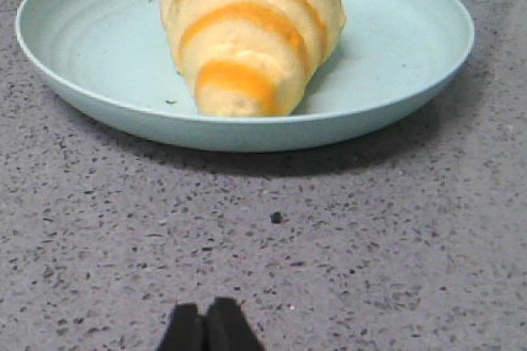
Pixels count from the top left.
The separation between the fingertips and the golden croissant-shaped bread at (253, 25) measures 15 cm.
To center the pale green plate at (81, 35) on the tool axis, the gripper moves 6 cm left and 3 cm up.
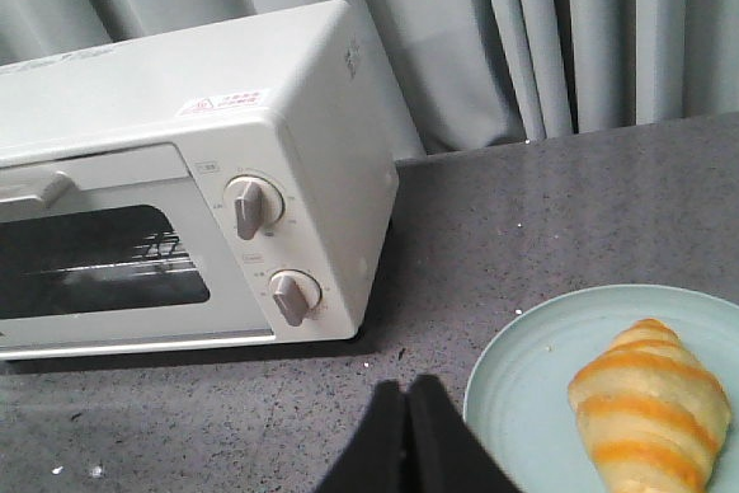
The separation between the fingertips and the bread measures 24 cm.
